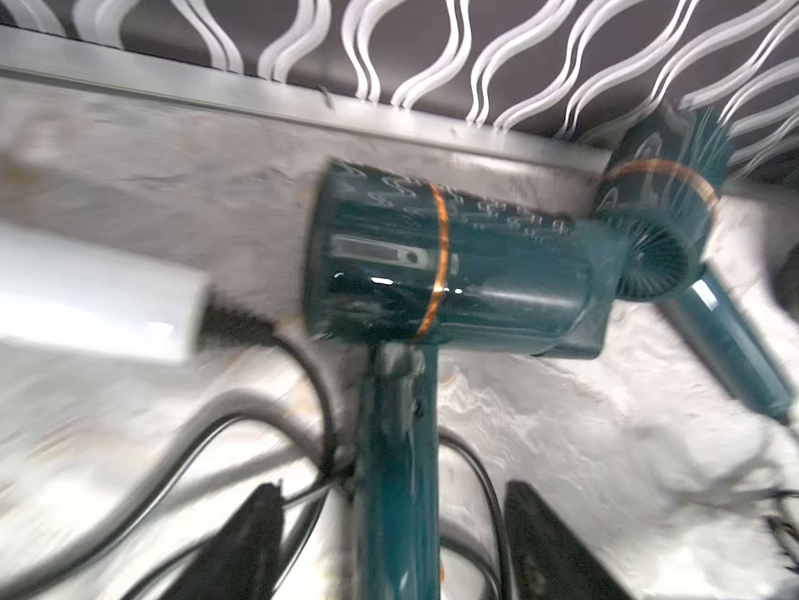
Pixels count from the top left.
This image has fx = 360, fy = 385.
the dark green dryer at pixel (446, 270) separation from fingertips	78 mm
